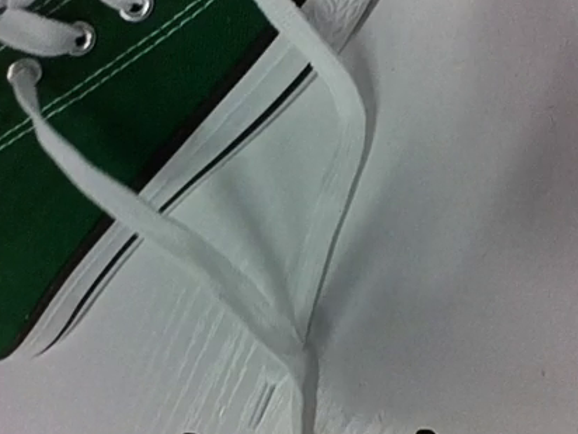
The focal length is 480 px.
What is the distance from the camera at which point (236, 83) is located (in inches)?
4.83

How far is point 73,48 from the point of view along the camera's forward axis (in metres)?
0.112

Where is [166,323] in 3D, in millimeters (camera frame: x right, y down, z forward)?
(-42, 36, 159)

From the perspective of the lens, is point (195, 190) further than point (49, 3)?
Yes

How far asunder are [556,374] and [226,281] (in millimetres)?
101

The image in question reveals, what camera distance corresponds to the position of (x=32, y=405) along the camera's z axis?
189mm

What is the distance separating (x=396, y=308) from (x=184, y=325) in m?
0.070

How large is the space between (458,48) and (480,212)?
46 mm

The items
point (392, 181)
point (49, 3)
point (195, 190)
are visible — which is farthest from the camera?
point (195, 190)

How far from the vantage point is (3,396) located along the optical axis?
0.198m

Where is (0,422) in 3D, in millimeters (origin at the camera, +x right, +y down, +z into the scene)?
(-146, 103, 201)

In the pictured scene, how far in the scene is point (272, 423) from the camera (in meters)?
0.144

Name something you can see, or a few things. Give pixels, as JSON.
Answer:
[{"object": "lace", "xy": [303, 429]}]

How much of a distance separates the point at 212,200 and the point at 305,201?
3.1cm

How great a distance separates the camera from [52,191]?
0.128 m

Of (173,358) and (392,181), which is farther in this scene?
(173,358)

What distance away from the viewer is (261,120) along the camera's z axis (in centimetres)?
13.6

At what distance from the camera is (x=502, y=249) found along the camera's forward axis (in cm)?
12.0
